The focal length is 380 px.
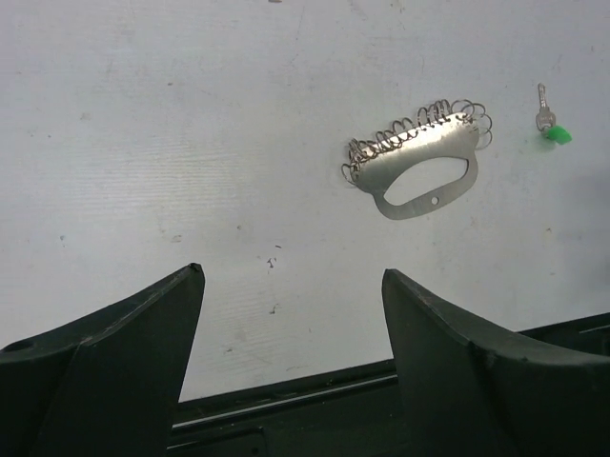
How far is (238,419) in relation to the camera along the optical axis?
32.7cm

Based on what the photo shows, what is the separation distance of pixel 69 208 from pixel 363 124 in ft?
0.871

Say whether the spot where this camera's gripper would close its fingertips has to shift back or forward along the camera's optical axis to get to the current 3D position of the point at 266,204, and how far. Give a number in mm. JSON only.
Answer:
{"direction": "forward", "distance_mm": 185}

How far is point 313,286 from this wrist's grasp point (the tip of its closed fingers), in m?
0.199

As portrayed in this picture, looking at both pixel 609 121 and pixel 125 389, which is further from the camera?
pixel 609 121

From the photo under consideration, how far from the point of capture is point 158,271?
1.020 ft

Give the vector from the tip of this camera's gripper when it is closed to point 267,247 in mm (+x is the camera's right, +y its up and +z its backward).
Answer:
(-27, 4, -185)

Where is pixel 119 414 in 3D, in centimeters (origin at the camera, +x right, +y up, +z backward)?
(-4.2, -4.2, -8.5)

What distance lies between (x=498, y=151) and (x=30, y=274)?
0.452 meters

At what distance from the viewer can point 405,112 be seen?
0.370 meters

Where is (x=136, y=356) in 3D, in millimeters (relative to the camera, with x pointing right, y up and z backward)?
(-41, -31, -93)

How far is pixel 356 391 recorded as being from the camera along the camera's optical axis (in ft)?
1.170

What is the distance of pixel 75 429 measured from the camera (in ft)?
0.231

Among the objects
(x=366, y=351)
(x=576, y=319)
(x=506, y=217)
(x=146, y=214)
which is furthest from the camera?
(x=576, y=319)

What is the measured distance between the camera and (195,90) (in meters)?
0.319

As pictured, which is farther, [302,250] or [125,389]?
[302,250]

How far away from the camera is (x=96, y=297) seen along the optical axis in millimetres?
299

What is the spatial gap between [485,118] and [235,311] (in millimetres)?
324

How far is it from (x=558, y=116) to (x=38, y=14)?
0.514 meters

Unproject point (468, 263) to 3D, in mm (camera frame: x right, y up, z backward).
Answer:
(172, -32, -388)

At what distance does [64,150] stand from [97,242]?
0.251 feet

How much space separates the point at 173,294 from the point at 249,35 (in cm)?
28.9

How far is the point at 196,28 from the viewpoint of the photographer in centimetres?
32.0

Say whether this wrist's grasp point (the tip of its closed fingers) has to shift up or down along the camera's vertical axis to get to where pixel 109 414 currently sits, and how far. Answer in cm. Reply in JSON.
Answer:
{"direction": "down", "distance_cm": 2.2}

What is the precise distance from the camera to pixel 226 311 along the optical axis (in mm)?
325

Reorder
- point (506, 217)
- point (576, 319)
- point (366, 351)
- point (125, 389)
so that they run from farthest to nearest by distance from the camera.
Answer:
point (576, 319) → point (506, 217) → point (366, 351) → point (125, 389)

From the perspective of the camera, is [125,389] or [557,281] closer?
[125,389]
